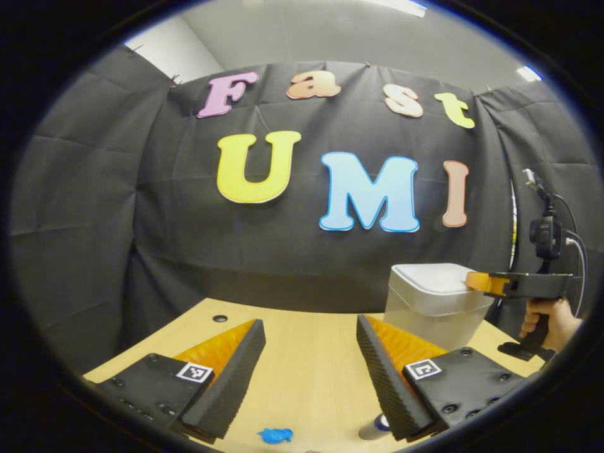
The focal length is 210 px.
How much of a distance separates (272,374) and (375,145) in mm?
602

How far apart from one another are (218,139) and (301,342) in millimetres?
642

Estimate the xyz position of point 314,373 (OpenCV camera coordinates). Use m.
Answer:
(0.019, 0.275, 0.248)

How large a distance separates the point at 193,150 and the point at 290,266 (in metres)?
0.508

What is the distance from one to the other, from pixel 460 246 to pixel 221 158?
72.8 cm

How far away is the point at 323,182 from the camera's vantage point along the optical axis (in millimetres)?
484

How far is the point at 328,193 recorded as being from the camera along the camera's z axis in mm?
484

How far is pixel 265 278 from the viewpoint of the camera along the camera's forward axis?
1.700ft

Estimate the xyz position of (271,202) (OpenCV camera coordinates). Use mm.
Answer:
(-77, -70, 501)

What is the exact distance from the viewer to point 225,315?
443 millimetres

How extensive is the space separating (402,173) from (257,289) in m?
0.522

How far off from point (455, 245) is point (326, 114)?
0.542 metres

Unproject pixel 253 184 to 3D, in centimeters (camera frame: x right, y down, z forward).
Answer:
(-12.5, -12.5, 49.9)

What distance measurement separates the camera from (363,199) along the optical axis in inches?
17.99

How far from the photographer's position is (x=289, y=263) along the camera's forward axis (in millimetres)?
505

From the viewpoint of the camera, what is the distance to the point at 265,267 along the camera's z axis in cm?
51.3

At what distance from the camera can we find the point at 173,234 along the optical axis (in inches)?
21.85

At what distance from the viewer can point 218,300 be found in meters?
0.537
